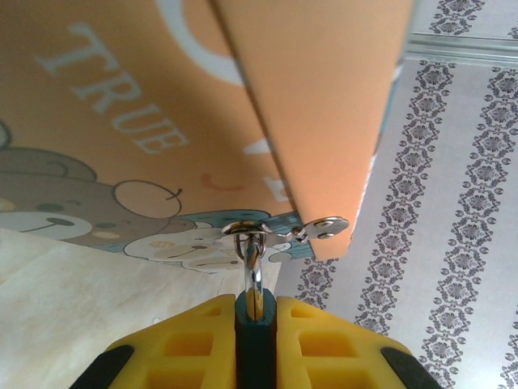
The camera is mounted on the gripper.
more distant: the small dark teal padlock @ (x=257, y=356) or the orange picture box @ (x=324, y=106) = the small dark teal padlock
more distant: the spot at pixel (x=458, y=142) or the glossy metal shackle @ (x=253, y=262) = the spot at pixel (x=458, y=142)
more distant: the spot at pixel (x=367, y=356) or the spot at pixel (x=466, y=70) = the spot at pixel (x=466, y=70)
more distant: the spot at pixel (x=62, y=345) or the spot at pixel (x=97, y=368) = the spot at pixel (x=62, y=345)
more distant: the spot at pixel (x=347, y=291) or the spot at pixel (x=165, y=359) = the spot at pixel (x=347, y=291)
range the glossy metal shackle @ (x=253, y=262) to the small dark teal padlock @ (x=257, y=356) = 2.1 centimetres
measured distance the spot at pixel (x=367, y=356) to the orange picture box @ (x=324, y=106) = 4.9 centimetres
